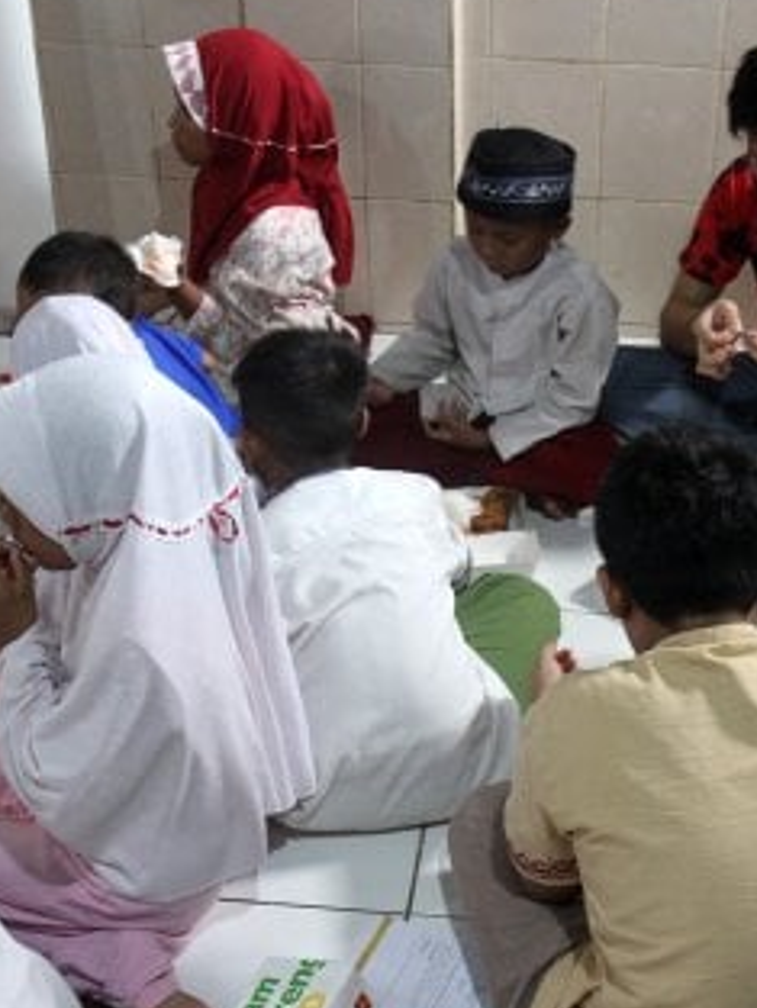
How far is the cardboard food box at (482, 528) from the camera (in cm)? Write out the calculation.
Endpoints: (443, 492), (534, 574)
Actual size ≈ 24.8 cm
Apparent size = √((534 − 443)² + (574 − 492)²) = 122 px
Focal length ≈ 1500 px
Depth = focal length × actual size ÷ apparent size = 1500 × 24.8 ÷ 122 = 304.9 cm
